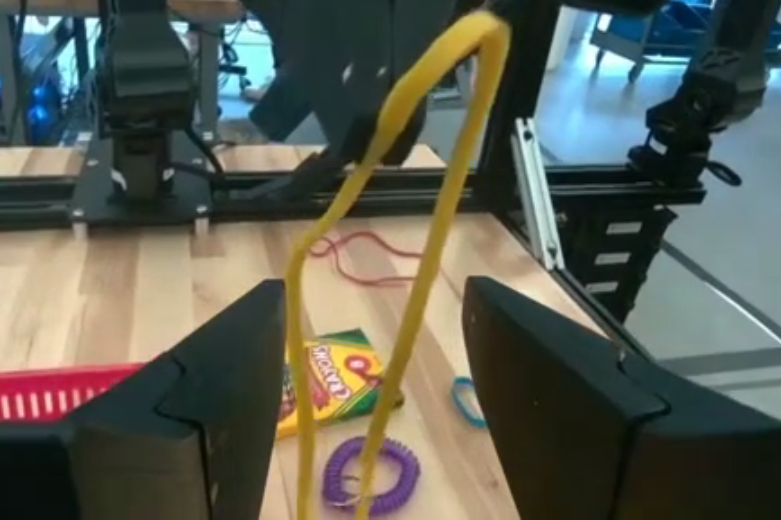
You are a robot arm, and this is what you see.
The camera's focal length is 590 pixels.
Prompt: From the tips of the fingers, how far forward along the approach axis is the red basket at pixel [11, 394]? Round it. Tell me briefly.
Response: Approx. 15 cm.

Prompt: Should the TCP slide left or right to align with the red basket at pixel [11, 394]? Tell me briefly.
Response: left

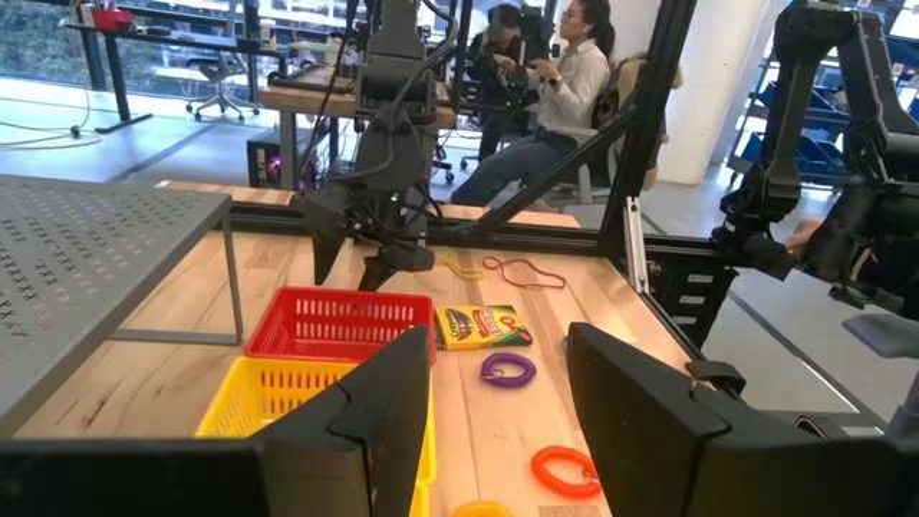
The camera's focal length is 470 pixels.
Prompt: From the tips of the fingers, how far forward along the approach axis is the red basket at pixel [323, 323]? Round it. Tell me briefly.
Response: Approx. 33 cm.

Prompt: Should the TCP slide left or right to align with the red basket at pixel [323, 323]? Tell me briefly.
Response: left

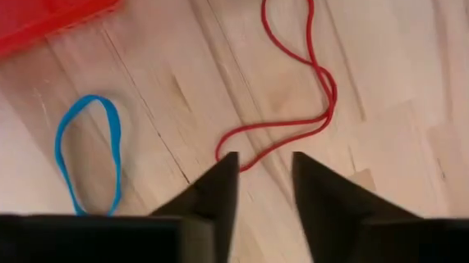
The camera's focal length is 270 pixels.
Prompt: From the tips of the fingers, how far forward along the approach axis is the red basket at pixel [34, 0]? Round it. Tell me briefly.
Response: Approx. 5 cm.

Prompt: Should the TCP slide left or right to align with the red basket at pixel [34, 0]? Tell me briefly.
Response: left

